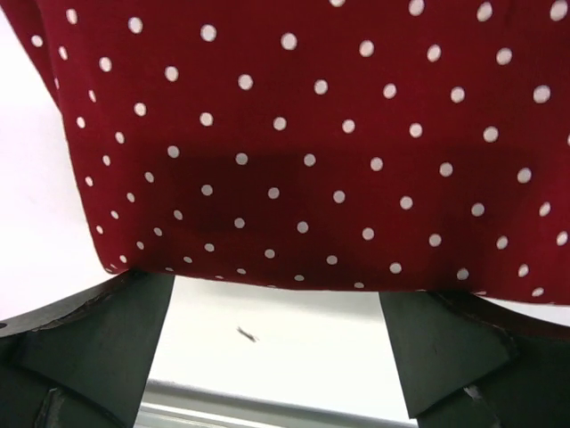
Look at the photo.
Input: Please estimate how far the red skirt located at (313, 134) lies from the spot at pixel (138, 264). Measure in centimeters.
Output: Approximately 7.6 cm.
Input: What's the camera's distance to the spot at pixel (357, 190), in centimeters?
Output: Approximately 9.9 cm.
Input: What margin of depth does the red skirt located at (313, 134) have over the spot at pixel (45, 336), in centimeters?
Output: Approximately 2.4 cm.
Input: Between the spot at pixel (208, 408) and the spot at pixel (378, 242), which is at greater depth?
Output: The spot at pixel (208, 408).
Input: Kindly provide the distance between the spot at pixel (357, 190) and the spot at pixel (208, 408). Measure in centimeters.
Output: Approximately 22.3 cm.
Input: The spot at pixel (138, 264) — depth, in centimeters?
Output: Approximately 12.3 cm.
